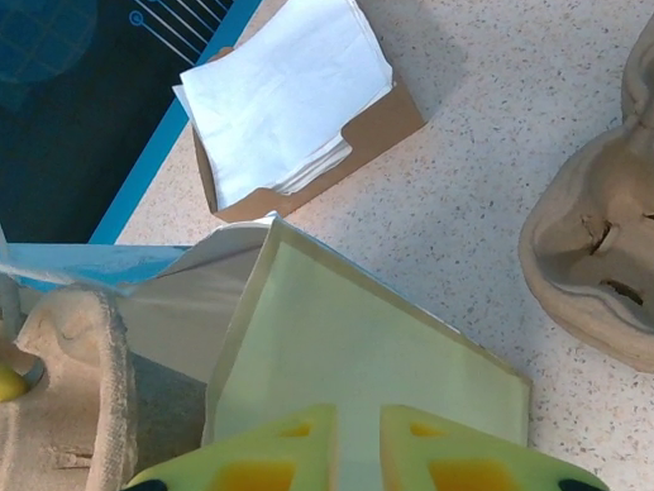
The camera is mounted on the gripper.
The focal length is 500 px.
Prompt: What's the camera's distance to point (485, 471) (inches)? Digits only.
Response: 2.7

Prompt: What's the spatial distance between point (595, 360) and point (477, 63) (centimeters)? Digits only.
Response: 26.7

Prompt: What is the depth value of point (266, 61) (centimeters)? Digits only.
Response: 52.5

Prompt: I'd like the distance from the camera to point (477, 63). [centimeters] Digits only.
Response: 42.9

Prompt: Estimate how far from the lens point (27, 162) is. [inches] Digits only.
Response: 24.3

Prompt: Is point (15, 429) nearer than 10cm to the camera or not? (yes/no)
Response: No.

